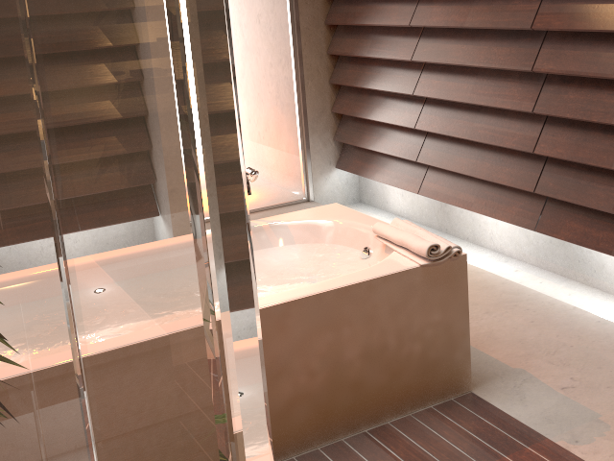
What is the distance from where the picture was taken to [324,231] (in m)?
3.34

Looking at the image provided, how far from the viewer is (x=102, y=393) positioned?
335mm

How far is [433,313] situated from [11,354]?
8.33 ft

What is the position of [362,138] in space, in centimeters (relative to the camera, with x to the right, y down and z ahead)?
(35, -57, 531)

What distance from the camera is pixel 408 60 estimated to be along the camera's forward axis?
4646 mm

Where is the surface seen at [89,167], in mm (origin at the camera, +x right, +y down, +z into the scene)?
(-78, -23, 314)

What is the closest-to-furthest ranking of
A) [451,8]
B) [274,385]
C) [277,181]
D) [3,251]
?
[3,251], [274,385], [451,8], [277,181]

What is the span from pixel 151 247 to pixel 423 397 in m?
2.62

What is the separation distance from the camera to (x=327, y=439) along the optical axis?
270 centimetres

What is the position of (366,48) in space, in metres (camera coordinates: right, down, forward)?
(0.35, -1.09, 5.04)

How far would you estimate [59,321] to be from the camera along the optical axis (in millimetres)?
321

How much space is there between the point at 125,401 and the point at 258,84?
5085mm

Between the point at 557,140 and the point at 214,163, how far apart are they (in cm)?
362

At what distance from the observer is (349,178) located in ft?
18.8

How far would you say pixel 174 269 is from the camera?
0.34 meters

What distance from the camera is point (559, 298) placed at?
3.85 meters

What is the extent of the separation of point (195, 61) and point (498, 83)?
12.9ft

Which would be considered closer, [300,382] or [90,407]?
[90,407]

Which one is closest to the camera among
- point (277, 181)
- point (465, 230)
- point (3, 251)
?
point (3, 251)

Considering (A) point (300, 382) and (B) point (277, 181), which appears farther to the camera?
(B) point (277, 181)

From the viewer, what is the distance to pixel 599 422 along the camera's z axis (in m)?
2.66

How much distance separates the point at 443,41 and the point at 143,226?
4.25 metres

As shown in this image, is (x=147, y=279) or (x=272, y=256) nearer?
(x=147, y=279)
